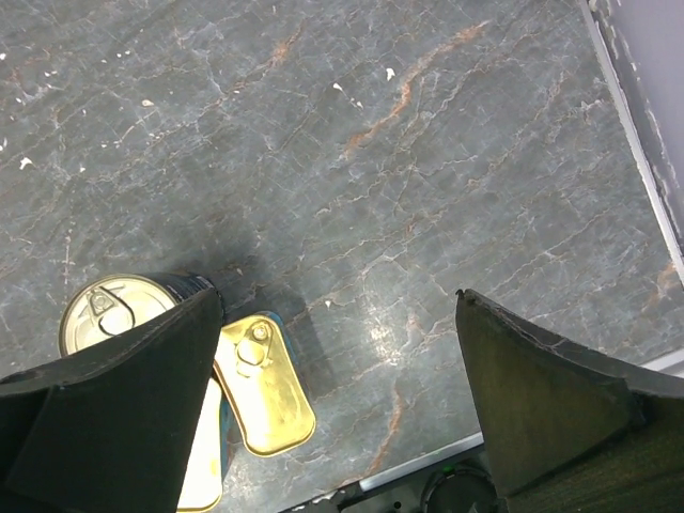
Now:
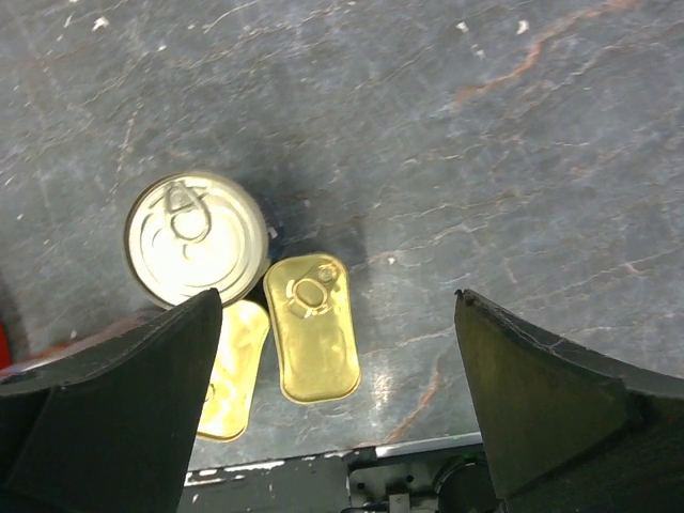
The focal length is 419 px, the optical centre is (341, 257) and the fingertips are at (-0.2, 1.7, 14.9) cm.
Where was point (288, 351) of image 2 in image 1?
[243, 410]
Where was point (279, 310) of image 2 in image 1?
[227, 375]
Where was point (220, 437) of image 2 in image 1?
[197, 508]
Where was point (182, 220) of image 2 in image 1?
[108, 320]
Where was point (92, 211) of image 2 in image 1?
[49, 325]
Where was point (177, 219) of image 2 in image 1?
[104, 320]
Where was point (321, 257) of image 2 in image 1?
[253, 318]
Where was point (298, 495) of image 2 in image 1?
out of view
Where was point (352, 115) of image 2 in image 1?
[260, 185]
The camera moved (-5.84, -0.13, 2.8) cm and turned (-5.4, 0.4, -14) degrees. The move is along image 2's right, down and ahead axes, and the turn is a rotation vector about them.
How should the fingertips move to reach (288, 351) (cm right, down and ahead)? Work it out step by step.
In image 1: (243, 410)
Lens distortion: small
Without the rotation = (243, 410) rotated by (5.4, -0.4, 14) degrees = (214, 340)
Shift in x = 214 - 288 = -74 px
Pixels from centre = 214 - 341 = -127 px
Depth = (focal length × move right - pixels from centre × move ahead) / shift = (419 × (-5.84) - (-127) × 2.8) / (-74) = (-2446.96 - (-355.6)) / (-74) = -2091.36 / (-74) = 28.3 cm
Right of the camera = (x - centre x) × depth / focal length = (288 - 341) × 28.3 / 419 = -3.6 cm
Down from the camera = (y - centre y) × depth / focal length = (351 - 257) × 28.3 / 419 = 6.3 cm
Offset = (right, down, depth) - fingertips = (-3.6, 6.3, 28.3) - (-0.2, 1.7, 14.9) = (-3.4, 4.6, 13.4) cm
Between the fingers? no
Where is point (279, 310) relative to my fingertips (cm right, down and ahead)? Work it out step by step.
In image 1: (227, 375)
Lens distortion: small
Without the rotation = (227, 375) rotated by (5.4, -0.4, 14) degrees = (206, 303)
Shift in x = 206 - 279 = -73 px
Pixels from centre = 206 - 341 = -135 px
Depth = (focal length × move right - pixels from centre × move ahead) / shift = (419 × (-5.84) - (-135) × 2.8) / (-73) = (-2446.96 - (-378)) / (-73) = -2068.96 / (-73) = 28.3 cm
Right of the camera = (x - centre x) × depth / focal length = (279 - 341) × 28.3 / 419 = -4.2 cm
Down from the camera = (y - centre y) × depth / focal length = (310 - 257) × 28.3 / 419 = 3.6 cm
Offset = (right, down, depth) - fingertips = (-4.2, 3.6, 28.3) - (-0.2, 1.7, 14.9) = (-4.0, 1.9, 13.4) cm
Between the fingers? no
